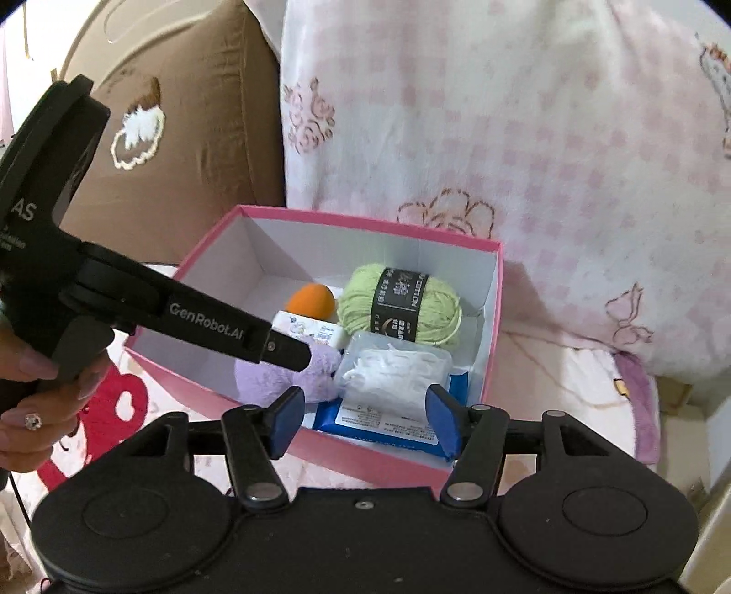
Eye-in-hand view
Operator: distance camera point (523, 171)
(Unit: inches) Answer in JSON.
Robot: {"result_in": 9.6}
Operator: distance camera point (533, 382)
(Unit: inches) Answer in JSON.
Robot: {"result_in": 11.6}
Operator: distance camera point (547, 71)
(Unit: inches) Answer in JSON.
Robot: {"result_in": 7.1}
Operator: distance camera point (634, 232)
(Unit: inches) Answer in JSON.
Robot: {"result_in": 8.7}
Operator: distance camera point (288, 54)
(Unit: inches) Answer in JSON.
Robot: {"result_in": 9.9}
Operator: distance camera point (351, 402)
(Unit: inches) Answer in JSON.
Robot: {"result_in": 11.4}
